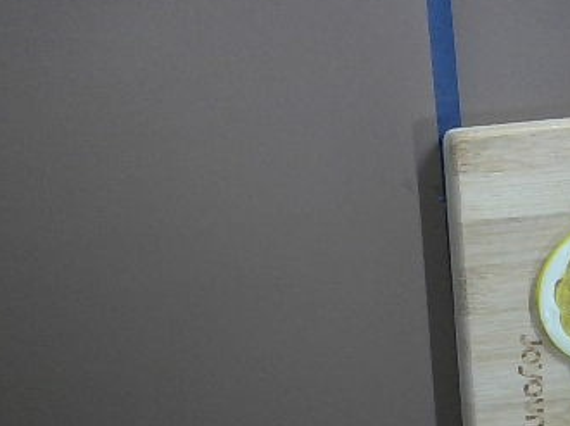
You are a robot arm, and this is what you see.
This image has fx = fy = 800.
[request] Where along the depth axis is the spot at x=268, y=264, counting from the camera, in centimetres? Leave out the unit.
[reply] 34.1
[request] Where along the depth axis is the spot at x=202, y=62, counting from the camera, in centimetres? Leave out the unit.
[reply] 32.8
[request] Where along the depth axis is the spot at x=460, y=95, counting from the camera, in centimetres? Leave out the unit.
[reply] 32.9
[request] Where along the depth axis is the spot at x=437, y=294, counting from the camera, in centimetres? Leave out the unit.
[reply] 34.2
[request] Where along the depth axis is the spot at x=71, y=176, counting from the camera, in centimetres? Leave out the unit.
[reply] 33.6
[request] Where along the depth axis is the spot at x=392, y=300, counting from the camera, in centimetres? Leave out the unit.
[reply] 34.2
